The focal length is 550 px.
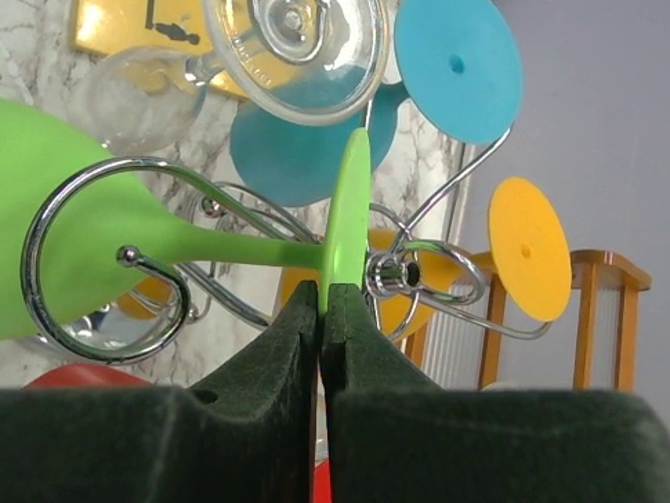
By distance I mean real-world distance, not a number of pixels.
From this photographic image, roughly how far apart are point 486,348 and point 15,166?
0.50 metres

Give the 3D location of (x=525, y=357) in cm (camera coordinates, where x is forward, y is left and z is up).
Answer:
(59.1, -20.8, -11.5)

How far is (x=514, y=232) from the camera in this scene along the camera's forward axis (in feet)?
0.89

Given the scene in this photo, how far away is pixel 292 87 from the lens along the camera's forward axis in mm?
172

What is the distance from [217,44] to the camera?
15.4cm

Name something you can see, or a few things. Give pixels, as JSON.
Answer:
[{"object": "wine glass rack", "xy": [408, 271]}]

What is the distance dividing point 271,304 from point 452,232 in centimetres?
33.7

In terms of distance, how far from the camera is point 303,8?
0.569ft

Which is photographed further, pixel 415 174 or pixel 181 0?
pixel 415 174

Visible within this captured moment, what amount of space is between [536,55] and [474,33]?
65.3 centimetres

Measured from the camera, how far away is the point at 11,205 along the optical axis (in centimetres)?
14.2

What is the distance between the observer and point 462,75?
0.23m

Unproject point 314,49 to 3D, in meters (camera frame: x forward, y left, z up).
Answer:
(0.178, 0.007, 0.067)

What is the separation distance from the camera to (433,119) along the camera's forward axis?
0.22 m

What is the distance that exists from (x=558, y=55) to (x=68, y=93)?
0.66 m

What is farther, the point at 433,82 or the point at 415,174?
the point at 415,174

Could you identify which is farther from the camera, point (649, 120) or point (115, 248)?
point (649, 120)

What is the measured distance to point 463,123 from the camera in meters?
0.23
